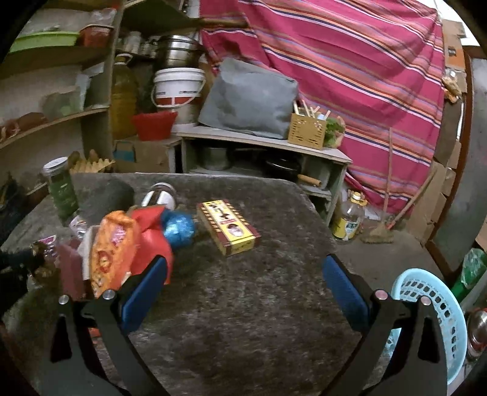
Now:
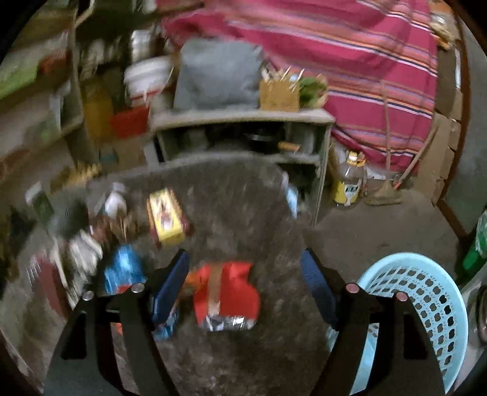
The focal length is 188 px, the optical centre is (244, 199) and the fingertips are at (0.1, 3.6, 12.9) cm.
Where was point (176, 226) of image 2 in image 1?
[247, 235]
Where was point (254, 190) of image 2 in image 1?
[302, 214]
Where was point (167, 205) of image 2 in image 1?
[229, 214]
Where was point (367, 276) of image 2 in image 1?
[394, 285]
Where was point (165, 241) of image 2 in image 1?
[235, 247]
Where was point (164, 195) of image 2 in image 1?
[221, 205]
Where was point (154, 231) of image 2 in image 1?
[222, 236]
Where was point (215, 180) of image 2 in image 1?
[264, 200]
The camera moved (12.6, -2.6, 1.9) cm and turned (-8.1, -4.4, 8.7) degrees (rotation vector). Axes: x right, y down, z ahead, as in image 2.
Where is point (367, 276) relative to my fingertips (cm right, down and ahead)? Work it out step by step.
In image 1: (394, 285)
Lens distortion: too large to triangulate
Depth by eye ~ 16.2 cm
Right of the camera ~ 13.6 cm
Down from the camera ~ 8.5 cm
Offset = (right, down, depth) - fingertips = (13.6, 8.5, 16.2) - (0.1, 3.6, 12.9) = (13.5, 4.9, 3.3) cm
Would closing now pinch that exact spot? no
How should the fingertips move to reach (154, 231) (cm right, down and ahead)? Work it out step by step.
In image 1: (222, 236)
Lens distortion: too large to triangulate
Depth by eye ~ 24.6 cm
Right of the camera ~ -12.9 cm
Down from the camera ~ 4.6 cm
Offset = (right, down, depth) - fingertips = (-12.9, 4.6, 24.6) - (0.1, 3.6, 12.9) = (-13.0, 1.0, 11.7) cm
Would closing now pinch that exact spot? no
